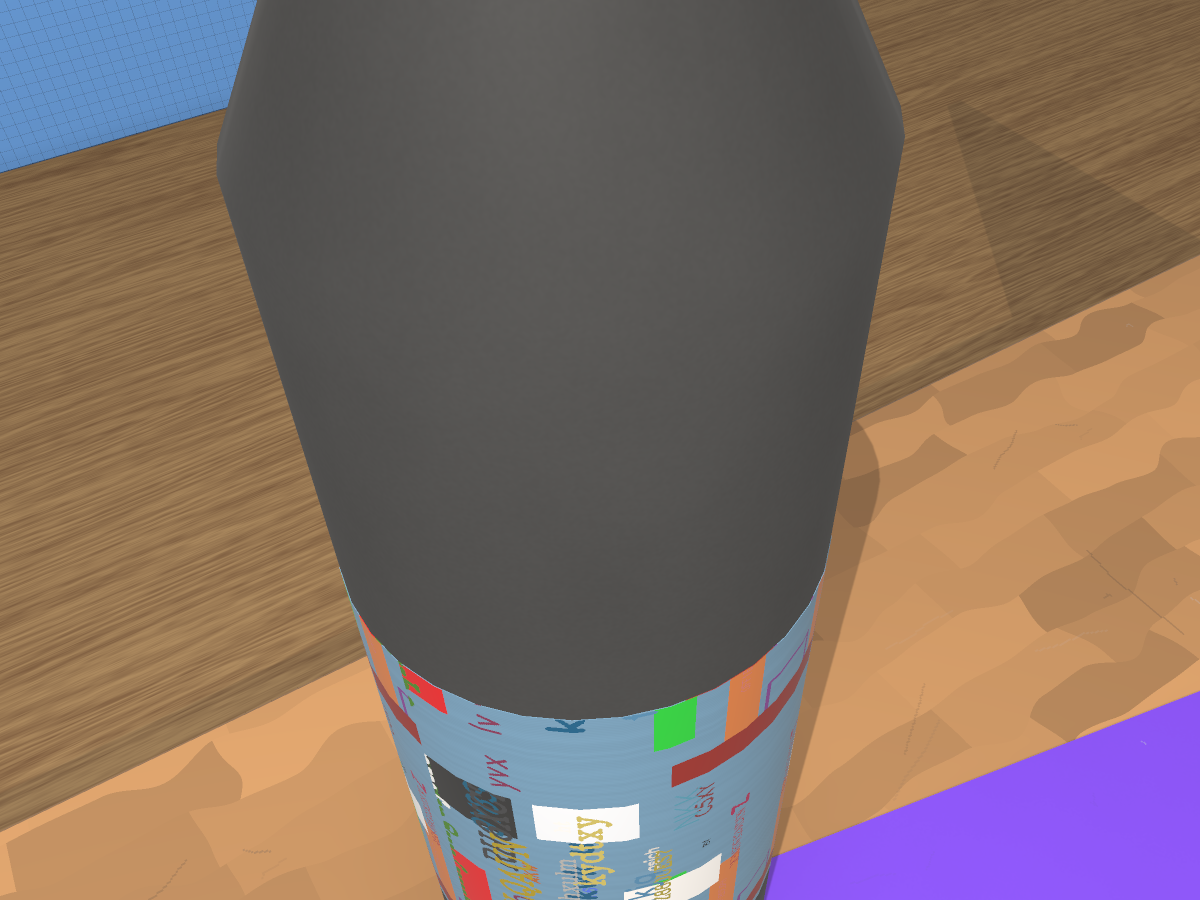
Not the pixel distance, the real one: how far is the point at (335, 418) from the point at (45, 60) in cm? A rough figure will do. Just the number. 206
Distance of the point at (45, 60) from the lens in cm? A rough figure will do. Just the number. 188
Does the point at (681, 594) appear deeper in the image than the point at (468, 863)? No.
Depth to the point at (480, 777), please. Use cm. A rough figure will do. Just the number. 19
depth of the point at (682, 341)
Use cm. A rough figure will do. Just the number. 12
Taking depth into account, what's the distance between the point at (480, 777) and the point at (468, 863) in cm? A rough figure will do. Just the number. 4
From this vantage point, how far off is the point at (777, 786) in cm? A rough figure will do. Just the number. 23
